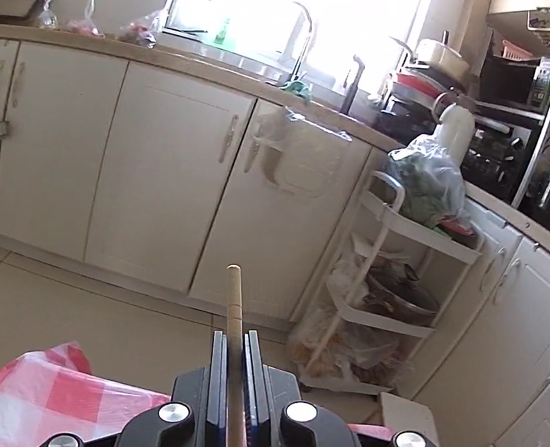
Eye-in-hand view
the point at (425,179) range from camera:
84.7cm
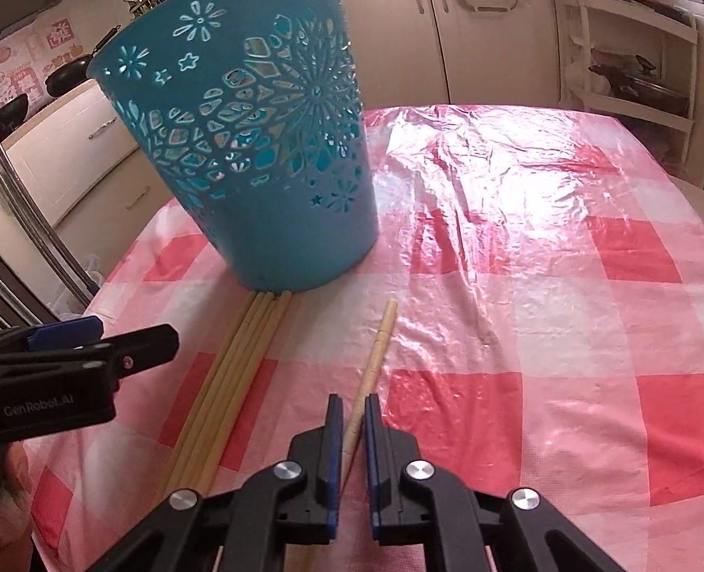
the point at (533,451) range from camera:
9.6cm
